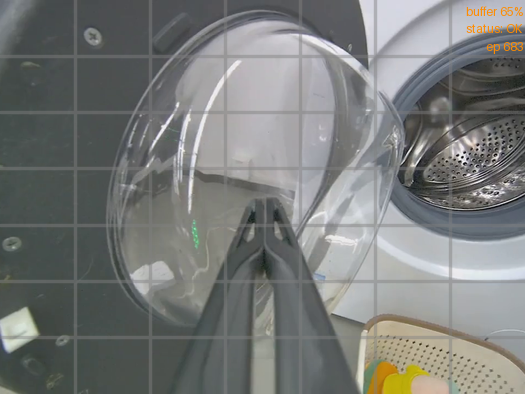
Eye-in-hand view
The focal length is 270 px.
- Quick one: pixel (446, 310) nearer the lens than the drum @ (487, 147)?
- Yep
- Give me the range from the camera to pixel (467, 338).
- The distance from the camera to pixel (467, 338) is 48.0 cm.
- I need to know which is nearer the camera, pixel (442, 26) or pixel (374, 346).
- Between pixel (374, 346) and pixel (442, 26), the nearer to the camera turns out to be pixel (442, 26).
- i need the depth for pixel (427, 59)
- Pixel (427, 59) lies at roughly 37.7 cm from the camera.
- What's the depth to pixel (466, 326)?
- In this image, the depth of pixel (466, 326) is roughly 54.0 cm.
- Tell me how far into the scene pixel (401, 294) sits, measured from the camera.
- The camera is separated from pixel (401, 294) by 56.3 cm.
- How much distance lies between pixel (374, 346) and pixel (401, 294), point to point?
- The distance separating pixel (374, 346) and pixel (401, 294) is roughly 12.5 cm.
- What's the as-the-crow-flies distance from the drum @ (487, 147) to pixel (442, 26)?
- As the crow flies, the drum @ (487, 147) to pixel (442, 26) is 49.8 cm.
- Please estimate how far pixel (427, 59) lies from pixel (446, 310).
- Pixel (427, 59) and pixel (446, 310) sit about 49.0 cm from each other.
